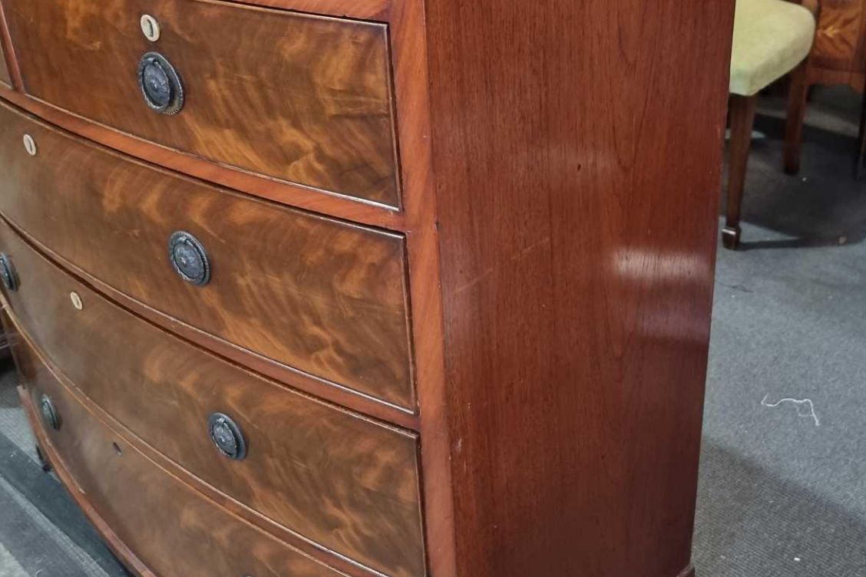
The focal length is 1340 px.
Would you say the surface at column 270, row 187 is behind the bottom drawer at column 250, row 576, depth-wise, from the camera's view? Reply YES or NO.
NO
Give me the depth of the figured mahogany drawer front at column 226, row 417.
Its depth is about 5.4 ft.
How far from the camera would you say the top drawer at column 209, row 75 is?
It's 4.8 ft away.
